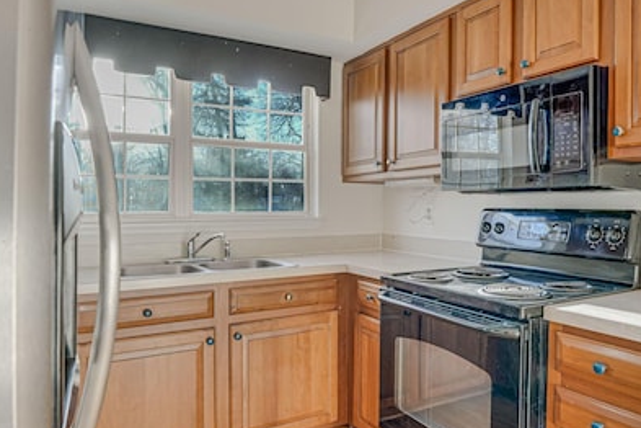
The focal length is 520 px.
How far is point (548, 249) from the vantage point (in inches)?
82.4

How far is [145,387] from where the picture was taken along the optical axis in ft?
7.40

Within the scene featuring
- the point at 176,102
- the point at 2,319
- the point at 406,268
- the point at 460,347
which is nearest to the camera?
the point at 2,319

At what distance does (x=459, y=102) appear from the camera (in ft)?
7.51

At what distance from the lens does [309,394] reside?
2.60 m

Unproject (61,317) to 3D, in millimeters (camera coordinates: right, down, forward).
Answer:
(-331, 136, 716)

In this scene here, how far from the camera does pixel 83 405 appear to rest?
2.54 feet

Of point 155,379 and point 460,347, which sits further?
point 155,379

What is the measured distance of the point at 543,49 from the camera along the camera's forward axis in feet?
6.21

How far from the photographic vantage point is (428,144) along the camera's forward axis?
100 inches

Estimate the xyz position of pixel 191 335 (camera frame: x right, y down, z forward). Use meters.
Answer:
(-0.55, 0.54, 2.34)

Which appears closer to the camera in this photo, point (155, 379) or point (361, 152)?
point (155, 379)

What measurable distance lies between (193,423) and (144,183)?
4.25ft

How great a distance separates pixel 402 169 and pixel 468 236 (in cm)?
50

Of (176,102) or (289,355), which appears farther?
(176,102)

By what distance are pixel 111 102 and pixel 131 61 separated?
0.29 m

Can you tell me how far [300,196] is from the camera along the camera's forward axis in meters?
3.35

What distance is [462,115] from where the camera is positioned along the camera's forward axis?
2.27 metres

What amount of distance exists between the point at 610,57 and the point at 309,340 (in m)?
1.80

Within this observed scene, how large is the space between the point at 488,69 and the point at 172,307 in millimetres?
1675

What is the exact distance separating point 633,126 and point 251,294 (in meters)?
1.72

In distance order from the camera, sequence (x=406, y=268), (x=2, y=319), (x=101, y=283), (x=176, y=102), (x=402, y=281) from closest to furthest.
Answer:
(x=2, y=319)
(x=101, y=283)
(x=402, y=281)
(x=406, y=268)
(x=176, y=102)

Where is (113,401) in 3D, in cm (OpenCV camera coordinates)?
(-83, 76, 220)
